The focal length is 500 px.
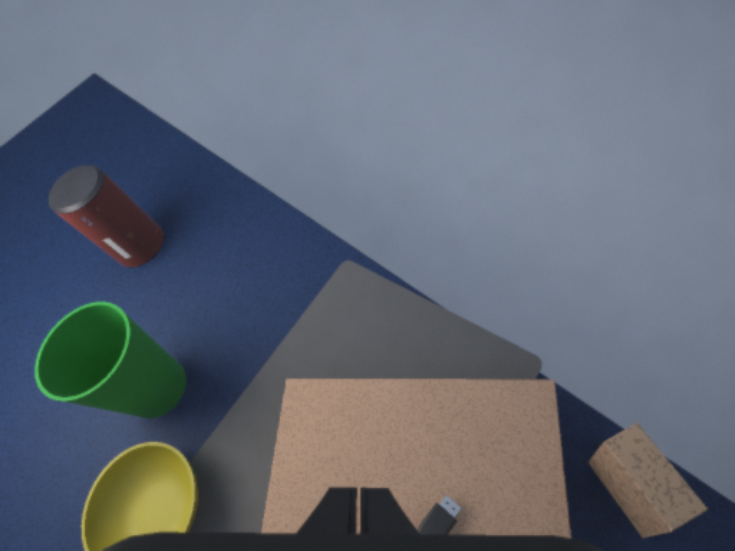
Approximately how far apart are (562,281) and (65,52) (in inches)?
90.59

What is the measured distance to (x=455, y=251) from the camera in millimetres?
1246

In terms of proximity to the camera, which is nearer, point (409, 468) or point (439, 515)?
point (439, 515)

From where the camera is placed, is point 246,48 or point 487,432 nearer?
point 487,432

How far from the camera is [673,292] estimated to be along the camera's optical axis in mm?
1071

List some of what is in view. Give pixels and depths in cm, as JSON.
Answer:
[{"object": "bowl", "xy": [139, 497], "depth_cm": 47.3}, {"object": "cup", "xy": [95, 355], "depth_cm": 49.7}, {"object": "plug", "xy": [439, 517], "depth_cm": 37.4}, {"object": "can", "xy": [106, 215], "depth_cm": 55.1}, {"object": "box", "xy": [424, 451], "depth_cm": 40.7}]

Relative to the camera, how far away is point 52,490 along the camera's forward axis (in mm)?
506

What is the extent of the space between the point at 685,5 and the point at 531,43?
1.446 feet

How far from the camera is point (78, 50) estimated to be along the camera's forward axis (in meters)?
2.194

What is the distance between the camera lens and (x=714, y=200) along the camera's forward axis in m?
1.153

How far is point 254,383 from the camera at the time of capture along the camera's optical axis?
50.7cm

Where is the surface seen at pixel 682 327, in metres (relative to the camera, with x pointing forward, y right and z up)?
(1.031, 0.646, -0.107)

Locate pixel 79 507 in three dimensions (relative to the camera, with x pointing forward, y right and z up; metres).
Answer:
(0.490, -0.280, -0.226)

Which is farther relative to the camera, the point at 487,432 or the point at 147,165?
the point at 147,165

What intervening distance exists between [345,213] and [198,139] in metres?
0.659

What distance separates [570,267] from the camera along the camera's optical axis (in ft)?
3.786

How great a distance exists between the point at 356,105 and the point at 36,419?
1.299 meters

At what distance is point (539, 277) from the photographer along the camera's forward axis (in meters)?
1.160
